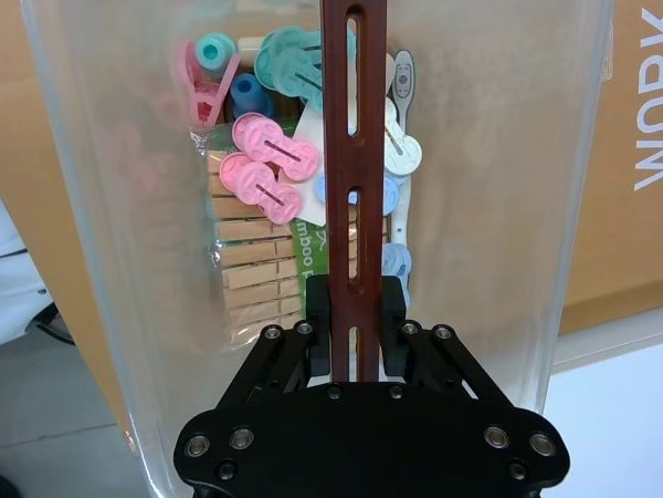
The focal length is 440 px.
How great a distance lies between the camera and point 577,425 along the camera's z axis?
40.1 centimetres

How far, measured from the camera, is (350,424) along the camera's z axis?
112mm

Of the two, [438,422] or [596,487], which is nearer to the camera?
[438,422]

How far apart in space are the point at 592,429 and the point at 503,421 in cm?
37.6

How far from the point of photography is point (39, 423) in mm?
941

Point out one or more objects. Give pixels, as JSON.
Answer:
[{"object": "tub wall", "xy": [503, 177]}, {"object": "bar", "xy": [354, 123]}]

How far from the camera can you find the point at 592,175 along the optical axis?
357 millimetres

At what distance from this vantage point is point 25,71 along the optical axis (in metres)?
0.276

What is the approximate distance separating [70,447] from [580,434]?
1.043 meters

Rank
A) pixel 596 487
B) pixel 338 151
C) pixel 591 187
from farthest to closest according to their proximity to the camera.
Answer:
pixel 596 487
pixel 591 187
pixel 338 151

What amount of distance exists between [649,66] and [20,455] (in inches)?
50.79

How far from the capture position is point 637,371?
39.1 centimetres

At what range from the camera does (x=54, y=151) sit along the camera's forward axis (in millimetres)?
293

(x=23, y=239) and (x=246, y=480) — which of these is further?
(x=23, y=239)

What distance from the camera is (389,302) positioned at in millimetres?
162

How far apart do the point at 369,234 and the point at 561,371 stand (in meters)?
0.311

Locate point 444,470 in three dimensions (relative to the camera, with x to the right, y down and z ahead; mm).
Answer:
(26, 51, 100)

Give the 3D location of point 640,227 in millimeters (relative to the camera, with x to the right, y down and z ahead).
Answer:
(270, -19, 380)
